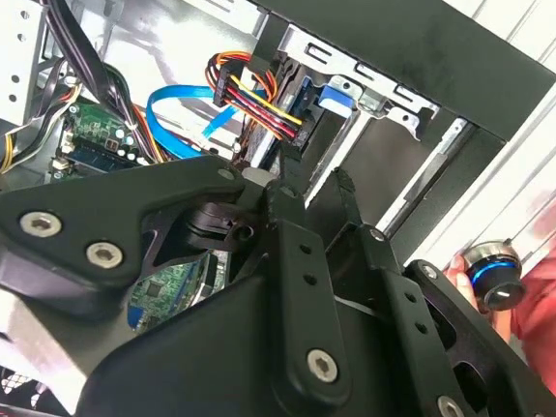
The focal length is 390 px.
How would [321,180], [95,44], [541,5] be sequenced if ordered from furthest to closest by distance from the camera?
[541,5] > [95,44] > [321,180]

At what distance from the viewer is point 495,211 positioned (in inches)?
16.52

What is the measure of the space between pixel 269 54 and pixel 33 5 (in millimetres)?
103

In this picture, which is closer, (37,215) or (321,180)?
(37,215)

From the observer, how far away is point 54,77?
253mm

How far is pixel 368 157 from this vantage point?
0.32 m

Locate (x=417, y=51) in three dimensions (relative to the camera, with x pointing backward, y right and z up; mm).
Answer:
(-163, 61, 68)

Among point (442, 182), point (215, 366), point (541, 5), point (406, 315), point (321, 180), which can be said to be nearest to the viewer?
point (215, 366)

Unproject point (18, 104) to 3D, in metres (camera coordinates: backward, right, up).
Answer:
(-0.184, -0.125, 0.051)

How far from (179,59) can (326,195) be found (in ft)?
0.80

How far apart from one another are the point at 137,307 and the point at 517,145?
45.7 cm

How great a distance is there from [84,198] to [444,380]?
0.256 ft

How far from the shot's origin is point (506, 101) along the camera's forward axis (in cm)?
17.5

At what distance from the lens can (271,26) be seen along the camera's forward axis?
162 millimetres

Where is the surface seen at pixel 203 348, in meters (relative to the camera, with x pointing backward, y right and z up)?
(-0.065, -0.012, -0.023)

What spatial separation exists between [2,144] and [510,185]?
0.51m

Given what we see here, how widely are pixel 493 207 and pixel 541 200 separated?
0.172 ft

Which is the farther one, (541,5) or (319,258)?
(541,5)

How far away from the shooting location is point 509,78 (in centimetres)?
17.0

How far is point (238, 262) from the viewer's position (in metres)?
0.11

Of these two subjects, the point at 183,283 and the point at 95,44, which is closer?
the point at 95,44

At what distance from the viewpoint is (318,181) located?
219 millimetres

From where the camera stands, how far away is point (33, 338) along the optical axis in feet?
0.22
